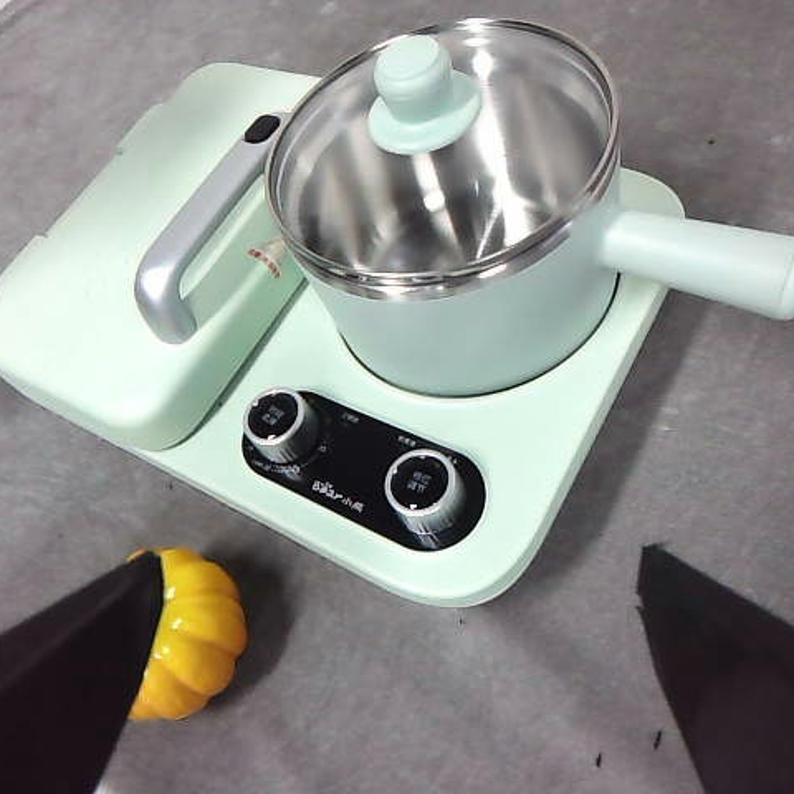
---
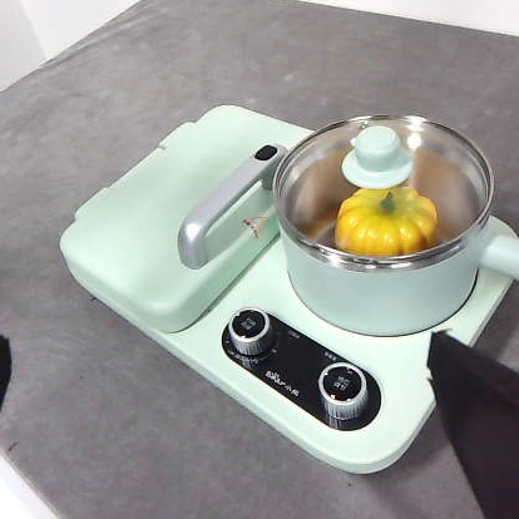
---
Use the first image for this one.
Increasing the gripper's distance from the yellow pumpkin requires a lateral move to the right.
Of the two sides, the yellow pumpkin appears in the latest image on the right.
